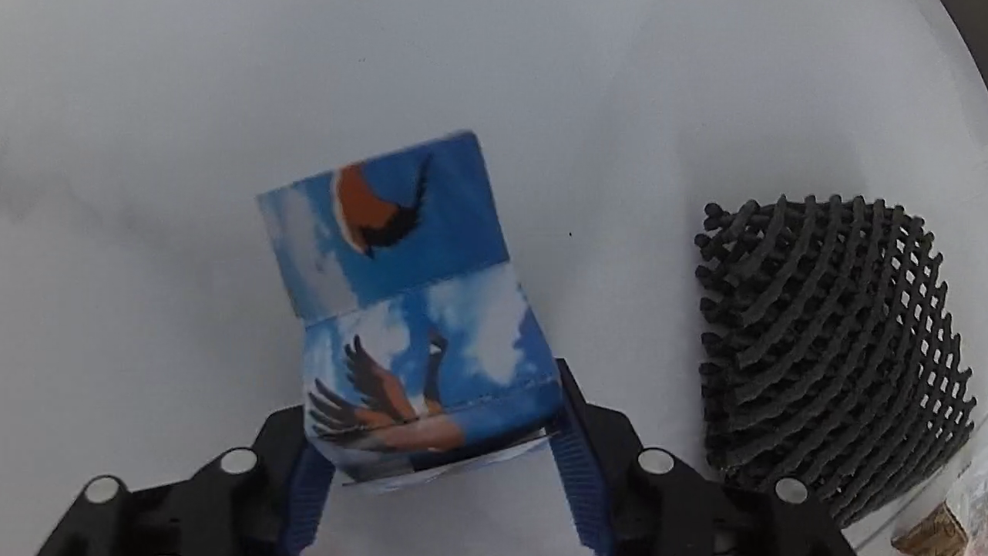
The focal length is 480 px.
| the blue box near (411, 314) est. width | 4.5 cm |
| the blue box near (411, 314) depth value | 9.2 cm |
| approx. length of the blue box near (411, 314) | 6.5 cm |
